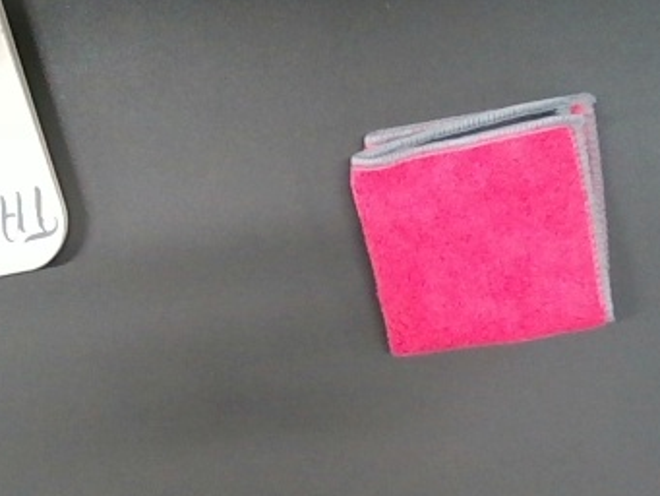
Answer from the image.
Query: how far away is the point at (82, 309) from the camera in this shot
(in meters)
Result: 0.465 meters
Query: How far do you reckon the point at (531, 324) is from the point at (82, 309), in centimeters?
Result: 27.1 centimeters
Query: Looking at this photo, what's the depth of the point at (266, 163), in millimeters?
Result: 425 millimeters
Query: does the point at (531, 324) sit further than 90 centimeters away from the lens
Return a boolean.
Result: false
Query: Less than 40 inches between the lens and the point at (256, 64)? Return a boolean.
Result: true
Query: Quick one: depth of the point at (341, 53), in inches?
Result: 16.0 inches
